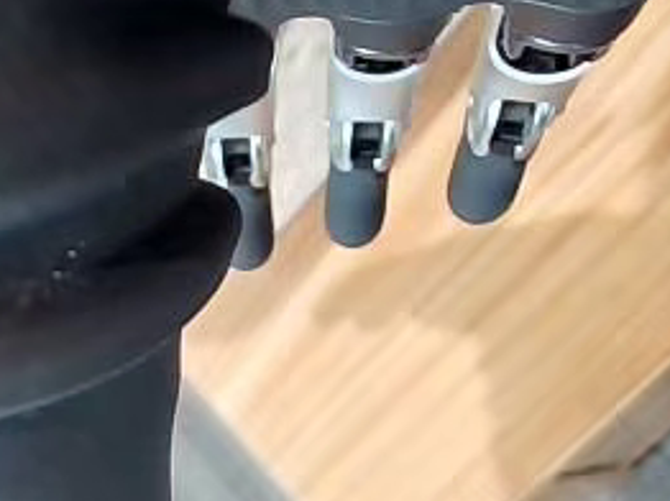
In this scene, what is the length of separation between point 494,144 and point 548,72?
31 millimetres

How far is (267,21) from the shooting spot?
0.098m

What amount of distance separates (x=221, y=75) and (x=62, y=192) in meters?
0.016

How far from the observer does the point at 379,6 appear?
0.096m

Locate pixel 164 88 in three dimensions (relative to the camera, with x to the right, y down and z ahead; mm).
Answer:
(-12, -11, 55)

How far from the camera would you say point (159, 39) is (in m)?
0.054

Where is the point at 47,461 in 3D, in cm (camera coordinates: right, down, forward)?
(-2.3, 1.7, 6.0)

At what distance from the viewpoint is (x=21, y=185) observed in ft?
0.162

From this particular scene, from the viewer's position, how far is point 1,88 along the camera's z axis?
0.047m

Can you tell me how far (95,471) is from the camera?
6.3cm

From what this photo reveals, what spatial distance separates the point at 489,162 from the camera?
0.546 ft

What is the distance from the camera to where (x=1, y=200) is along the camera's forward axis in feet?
0.162

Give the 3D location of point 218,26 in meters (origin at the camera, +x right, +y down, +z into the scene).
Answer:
(-0.009, -0.017, 0.059)

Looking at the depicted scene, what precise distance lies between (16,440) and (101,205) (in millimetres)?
20

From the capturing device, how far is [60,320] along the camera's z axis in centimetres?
5.5
